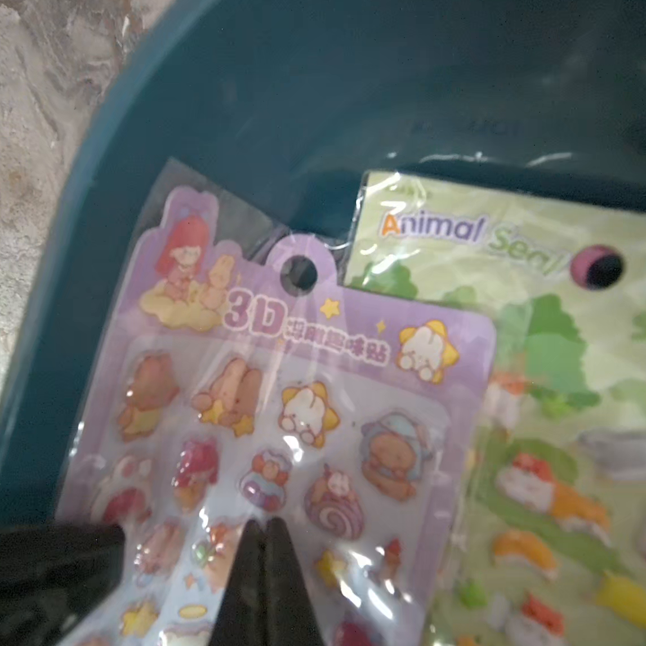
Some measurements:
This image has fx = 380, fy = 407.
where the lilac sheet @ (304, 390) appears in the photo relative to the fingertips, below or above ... above
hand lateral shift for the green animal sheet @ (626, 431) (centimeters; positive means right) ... 7
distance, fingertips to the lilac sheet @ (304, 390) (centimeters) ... 4
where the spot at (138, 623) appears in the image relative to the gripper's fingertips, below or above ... below
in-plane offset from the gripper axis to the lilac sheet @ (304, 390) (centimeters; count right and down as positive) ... 1, -3
